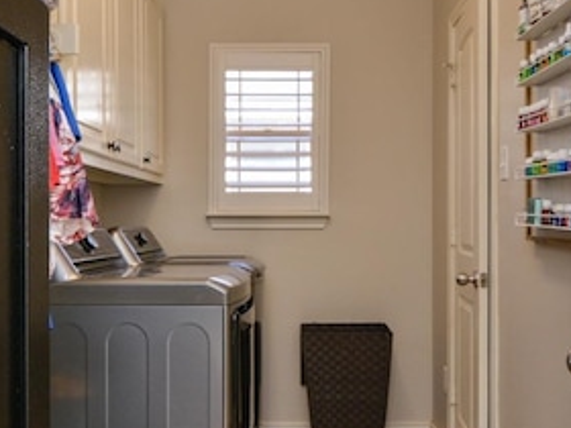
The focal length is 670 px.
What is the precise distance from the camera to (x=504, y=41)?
91.5 inches

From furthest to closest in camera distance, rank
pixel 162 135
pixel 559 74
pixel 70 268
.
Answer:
pixel 162 135 > pixel 70 268 > pixel 559 74

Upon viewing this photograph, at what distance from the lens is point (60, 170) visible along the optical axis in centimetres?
194

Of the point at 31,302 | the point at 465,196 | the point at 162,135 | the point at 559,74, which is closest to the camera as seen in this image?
the point at 31,302

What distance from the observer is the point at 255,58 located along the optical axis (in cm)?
371

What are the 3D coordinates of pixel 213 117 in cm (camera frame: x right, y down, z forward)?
(-38, -51, 370)

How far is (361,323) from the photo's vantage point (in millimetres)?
3618

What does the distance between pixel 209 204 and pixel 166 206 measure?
23cm

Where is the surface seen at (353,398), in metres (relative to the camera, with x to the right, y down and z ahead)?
(0.35, 0.95, 3.35)

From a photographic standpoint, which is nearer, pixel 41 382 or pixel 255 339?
pixel 41 382

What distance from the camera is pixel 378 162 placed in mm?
3698

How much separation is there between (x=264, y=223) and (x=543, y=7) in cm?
217

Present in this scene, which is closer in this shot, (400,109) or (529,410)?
(529,410)

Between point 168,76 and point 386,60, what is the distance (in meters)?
1.19

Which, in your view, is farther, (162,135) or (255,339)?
(162,135)

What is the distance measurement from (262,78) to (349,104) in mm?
496

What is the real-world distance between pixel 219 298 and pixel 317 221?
1.70 m

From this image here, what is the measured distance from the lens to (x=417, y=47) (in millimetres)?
3714

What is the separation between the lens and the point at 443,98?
339 centimetres

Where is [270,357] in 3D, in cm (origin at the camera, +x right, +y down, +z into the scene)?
(-8, 79, 363)

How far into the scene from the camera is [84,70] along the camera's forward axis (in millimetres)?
2354

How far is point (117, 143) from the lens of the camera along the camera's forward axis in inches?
107

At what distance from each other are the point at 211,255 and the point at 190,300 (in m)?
1.62
